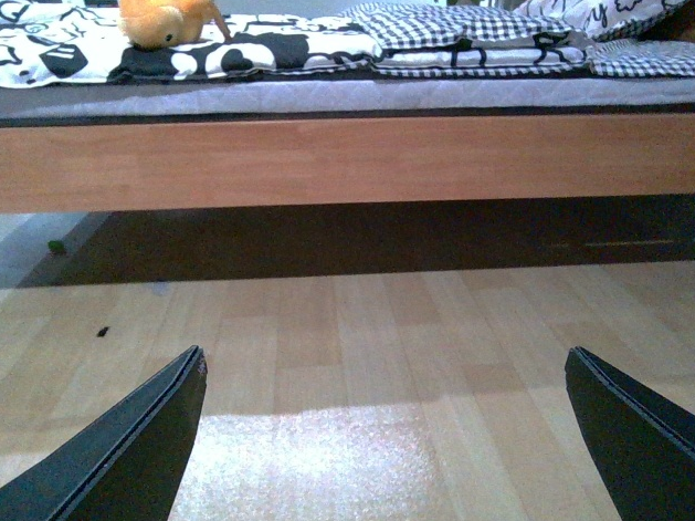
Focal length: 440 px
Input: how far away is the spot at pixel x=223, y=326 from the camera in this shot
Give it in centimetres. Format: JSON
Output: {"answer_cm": 97.7}
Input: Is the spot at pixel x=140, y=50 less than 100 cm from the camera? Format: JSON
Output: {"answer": true}
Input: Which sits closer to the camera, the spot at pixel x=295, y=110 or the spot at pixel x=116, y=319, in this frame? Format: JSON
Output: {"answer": "spot at pixel x=295, y=110"}
